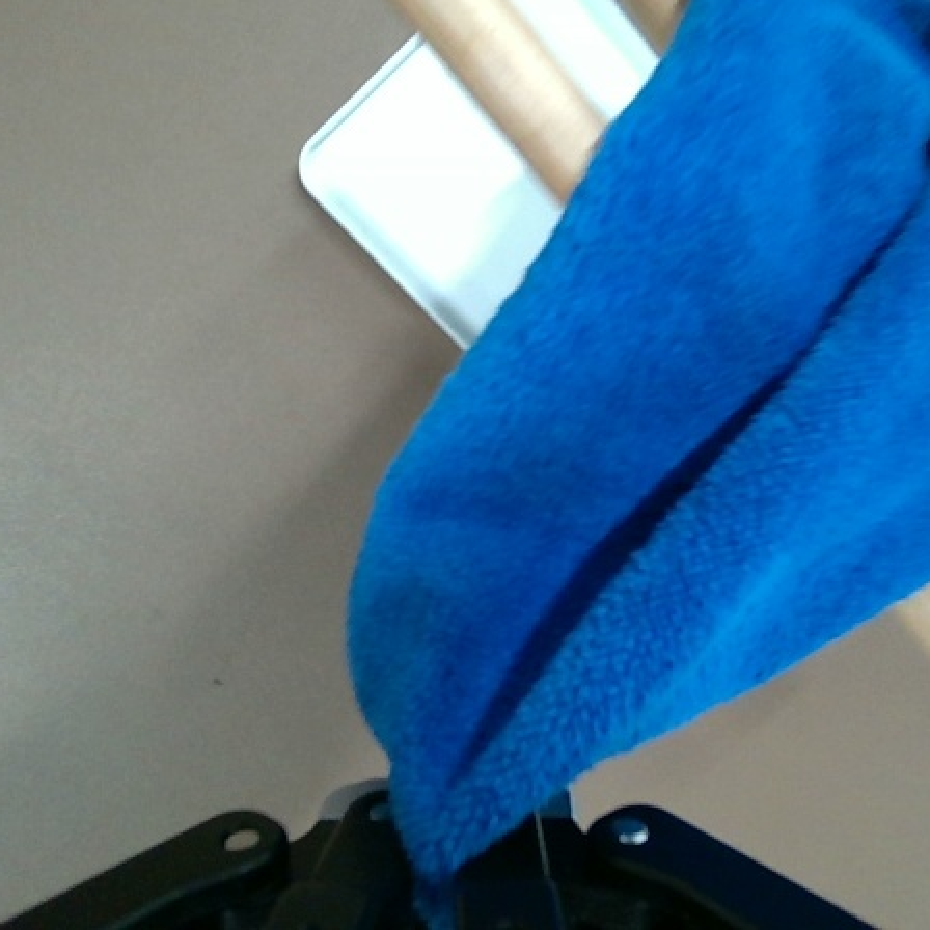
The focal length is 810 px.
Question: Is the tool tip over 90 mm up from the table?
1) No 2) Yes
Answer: 2)

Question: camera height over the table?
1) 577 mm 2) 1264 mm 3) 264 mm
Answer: 3)

